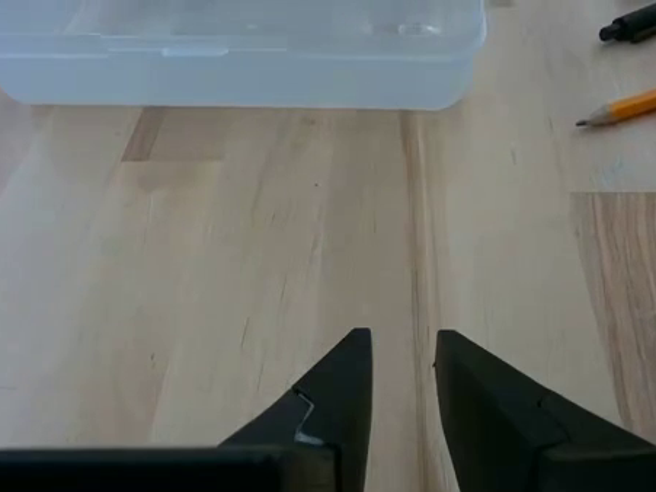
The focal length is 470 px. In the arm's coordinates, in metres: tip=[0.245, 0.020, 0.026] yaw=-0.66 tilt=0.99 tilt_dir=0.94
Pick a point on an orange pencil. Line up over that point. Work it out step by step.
Orange pencil: at (629, 108)
Spot straight below the gripper: (402, 404)
Offset right in the image ≈ 0.101 m
Offset up in the image ≈ 0.119 m
Image right, in the arm's axes = (cos(yaw), sin(yaw)) = (cos(-0.66), sin(-0.66)) = (0.790, -0.613)
Image up, in the arm's axes = (-sin(yaw), cos(yaw)) = (0.613, 0.790)
Move = offset right * image right + offset up * image up = 0.101 * (0.790, -0.613) + 0.119 * (0.613, 0.790) = (0.153, 0.032) m
Goal = tip + move = (0.245, 0.020) + (0.153, 0.032) = (0.398, 0.052) m
Length of the move = sqrt(0.153^2 + 0.032^2) = 0.156 m
Lined up to begin with (within 0.02 m)? 0.156 >= 0.02, so no
